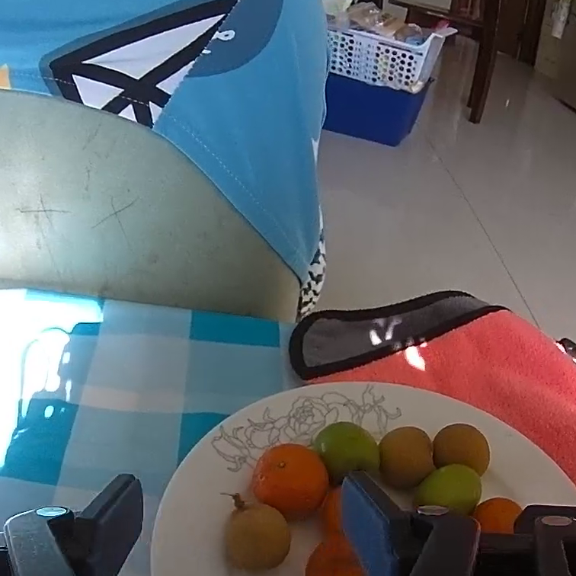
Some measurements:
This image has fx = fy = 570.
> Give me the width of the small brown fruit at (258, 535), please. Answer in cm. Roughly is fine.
3
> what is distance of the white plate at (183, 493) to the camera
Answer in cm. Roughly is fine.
24
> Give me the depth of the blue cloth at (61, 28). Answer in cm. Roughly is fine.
26
